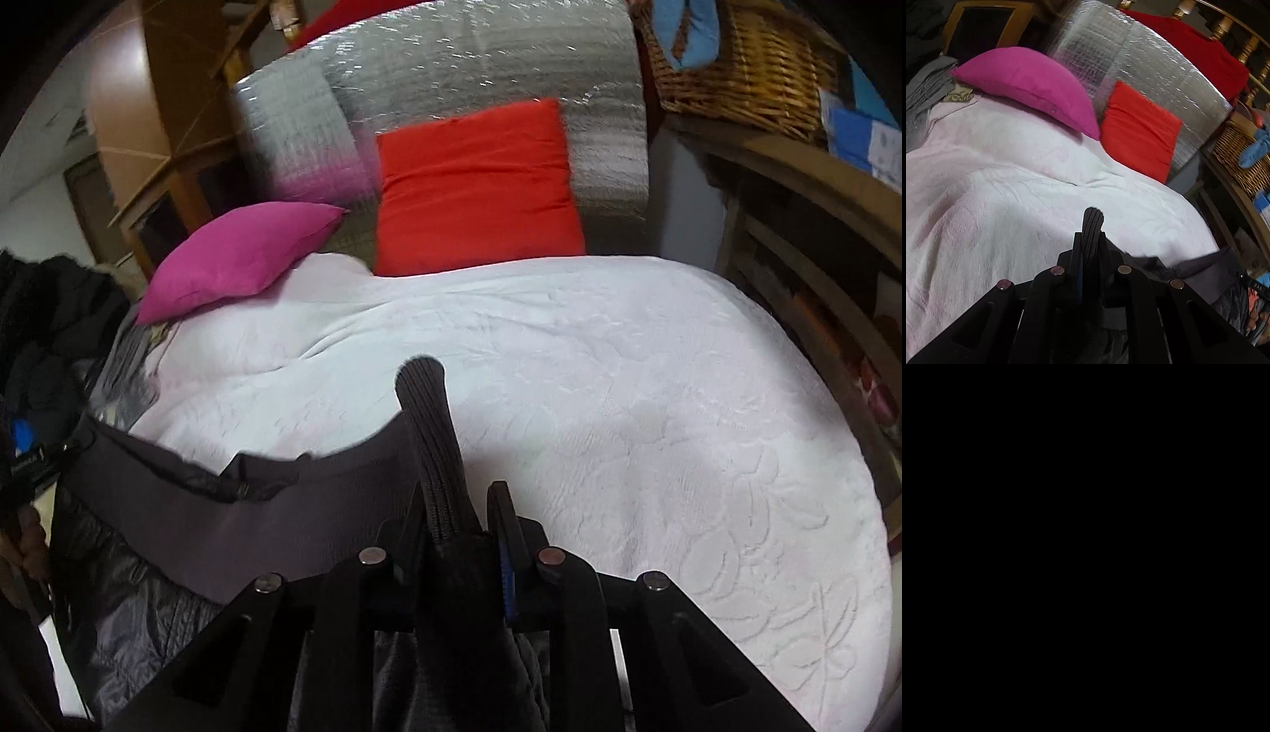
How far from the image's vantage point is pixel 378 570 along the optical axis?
0.075 metres

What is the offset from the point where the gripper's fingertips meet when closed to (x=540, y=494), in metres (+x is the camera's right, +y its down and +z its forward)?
(0.060, 0.035, 0.110)

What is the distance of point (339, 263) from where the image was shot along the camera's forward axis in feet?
1.863

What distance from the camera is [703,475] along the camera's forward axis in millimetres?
214

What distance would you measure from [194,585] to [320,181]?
2.991 ft

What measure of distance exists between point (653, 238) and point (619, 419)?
0.698m

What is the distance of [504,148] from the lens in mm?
535

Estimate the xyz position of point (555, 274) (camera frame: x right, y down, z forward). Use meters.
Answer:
(0.145, -0.179, 0.472)

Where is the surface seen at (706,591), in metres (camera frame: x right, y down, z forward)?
(0.166, 0.130, 0.157)

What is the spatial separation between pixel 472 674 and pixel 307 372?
1.419 feet

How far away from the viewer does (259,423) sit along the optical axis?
0.374 meters

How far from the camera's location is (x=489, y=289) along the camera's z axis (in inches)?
18.30

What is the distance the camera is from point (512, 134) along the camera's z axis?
52.8 centimetres

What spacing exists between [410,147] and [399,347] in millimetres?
508

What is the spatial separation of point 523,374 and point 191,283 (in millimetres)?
549

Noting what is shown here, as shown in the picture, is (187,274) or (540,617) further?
(187,274)

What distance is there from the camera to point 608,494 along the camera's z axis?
0.740 feet

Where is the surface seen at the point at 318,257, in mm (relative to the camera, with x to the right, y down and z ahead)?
(-257, -258, 570)

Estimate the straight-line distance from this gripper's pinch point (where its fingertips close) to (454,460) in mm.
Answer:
13

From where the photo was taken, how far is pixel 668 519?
20.1cm

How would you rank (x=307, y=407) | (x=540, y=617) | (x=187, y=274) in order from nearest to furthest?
1. (x=540, y=617)
2. (x=307, y=407)
3. (x=187, y=274)

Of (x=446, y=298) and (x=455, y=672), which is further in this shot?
(x=446, y=298)

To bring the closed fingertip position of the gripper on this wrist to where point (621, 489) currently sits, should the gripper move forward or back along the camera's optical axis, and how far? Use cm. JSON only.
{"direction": "forward", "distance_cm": 9.7}

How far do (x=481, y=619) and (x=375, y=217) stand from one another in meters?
0.912

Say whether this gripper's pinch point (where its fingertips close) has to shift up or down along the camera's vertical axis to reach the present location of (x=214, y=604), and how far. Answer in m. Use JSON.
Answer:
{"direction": "down", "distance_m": 0.116}

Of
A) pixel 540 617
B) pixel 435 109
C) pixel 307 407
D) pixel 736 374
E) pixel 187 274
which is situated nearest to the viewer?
pixel 540 617

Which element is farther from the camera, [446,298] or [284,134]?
[284,134]
